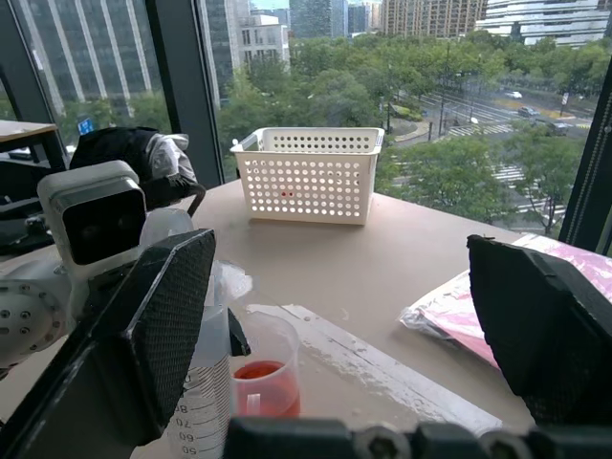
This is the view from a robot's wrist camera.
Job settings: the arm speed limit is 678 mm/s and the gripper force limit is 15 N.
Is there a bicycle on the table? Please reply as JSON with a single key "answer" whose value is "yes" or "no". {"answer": "no"}
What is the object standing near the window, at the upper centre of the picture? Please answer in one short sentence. It is a white plastic basket with holes in its sides.
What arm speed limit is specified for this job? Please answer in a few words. 678 mm/s
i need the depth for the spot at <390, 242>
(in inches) Around 22.4 inches.
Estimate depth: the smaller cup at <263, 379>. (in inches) About 11.8 inches from the camera.
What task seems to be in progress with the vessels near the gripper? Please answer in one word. Pouring
